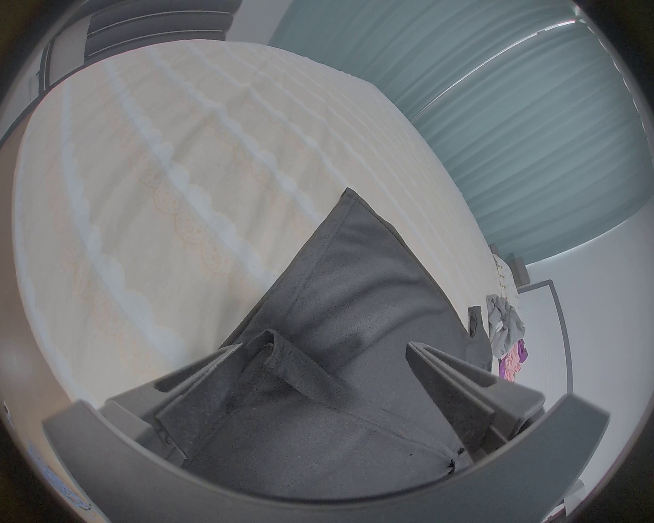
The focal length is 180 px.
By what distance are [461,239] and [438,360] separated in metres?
0.58

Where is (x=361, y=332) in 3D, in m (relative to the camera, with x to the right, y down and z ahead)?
(0.031, 0.060, 0.143)

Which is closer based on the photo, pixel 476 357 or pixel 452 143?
pixel 476 357

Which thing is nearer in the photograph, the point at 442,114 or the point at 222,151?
the point at 222,151

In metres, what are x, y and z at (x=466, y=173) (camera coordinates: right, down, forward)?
(1.107, -0.692, 1.062)

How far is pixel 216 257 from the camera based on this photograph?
107 mm

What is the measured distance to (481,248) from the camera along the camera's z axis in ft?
2.53

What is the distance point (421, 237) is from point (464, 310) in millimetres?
206

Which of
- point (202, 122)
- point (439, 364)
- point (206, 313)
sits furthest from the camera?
point (202, 122)

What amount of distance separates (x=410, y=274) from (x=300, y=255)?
14.8cm

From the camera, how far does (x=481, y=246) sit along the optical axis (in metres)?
0.80

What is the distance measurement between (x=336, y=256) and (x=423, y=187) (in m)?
0.40

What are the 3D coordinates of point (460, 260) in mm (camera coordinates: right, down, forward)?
(355, -4, 398)

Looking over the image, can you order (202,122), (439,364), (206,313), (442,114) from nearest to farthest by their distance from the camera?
1. (439,364)
2. (206,313)
3. (202,122)
4. (442,114)

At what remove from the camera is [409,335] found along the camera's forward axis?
0.18 m

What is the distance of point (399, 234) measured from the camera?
0.22 m

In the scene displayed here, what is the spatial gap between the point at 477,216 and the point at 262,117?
1.77 metres

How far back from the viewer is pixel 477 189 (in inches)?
42.83

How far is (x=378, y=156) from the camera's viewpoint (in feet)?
0.99

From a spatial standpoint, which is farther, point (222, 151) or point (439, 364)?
point (222, 151)

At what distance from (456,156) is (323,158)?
1.46 meters

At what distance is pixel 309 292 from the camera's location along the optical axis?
5.11 inches

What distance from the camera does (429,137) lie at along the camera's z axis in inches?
41.16
